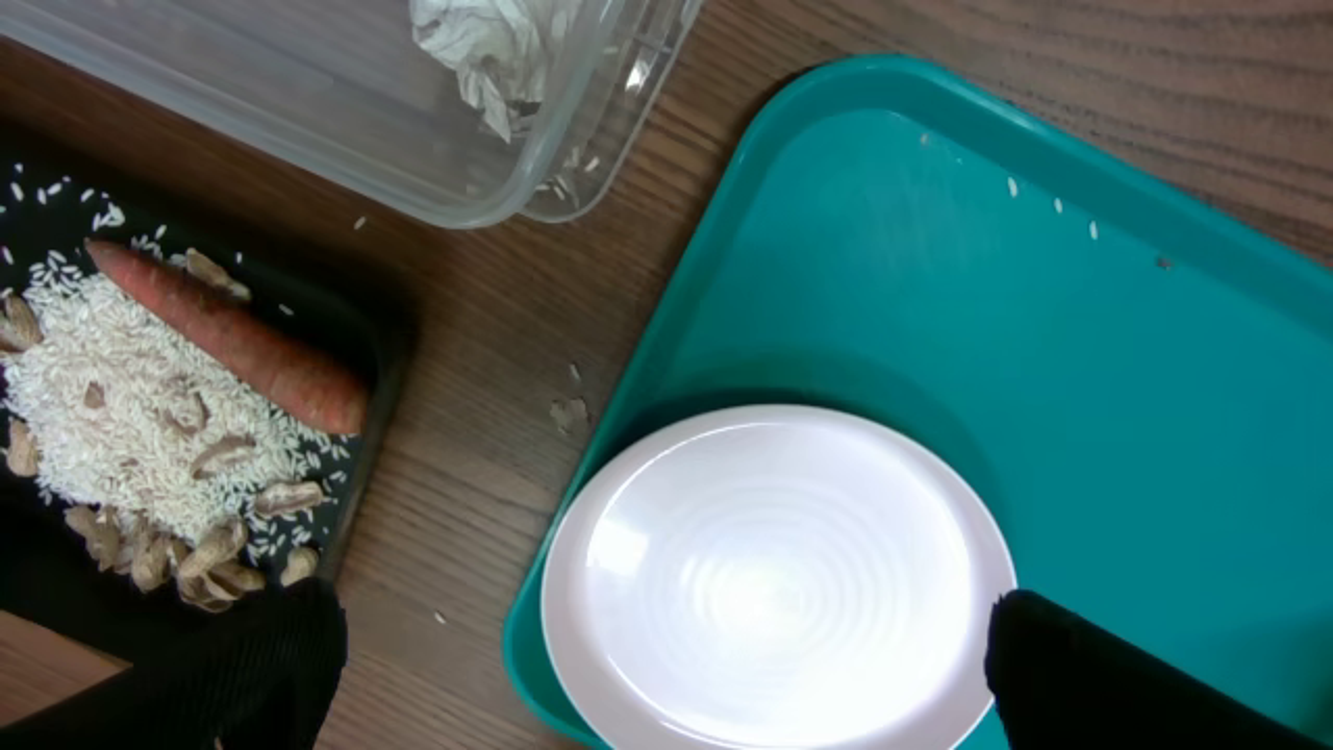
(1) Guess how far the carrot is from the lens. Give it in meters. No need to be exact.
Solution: 0.25 m.
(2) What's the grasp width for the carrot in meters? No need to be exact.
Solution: 0.02 m.
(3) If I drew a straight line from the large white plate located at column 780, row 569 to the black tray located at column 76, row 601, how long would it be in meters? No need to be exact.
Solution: 0.32 m.
